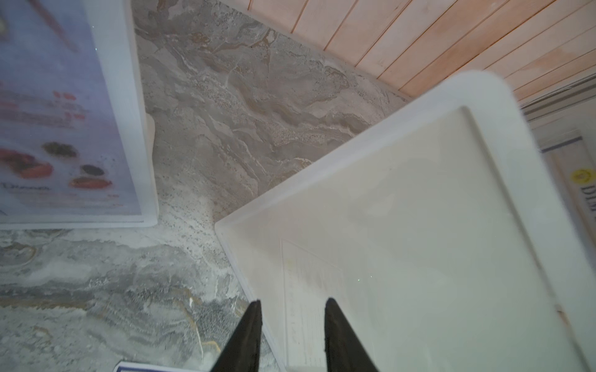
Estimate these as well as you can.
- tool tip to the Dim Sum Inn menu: 14.0 centimeters
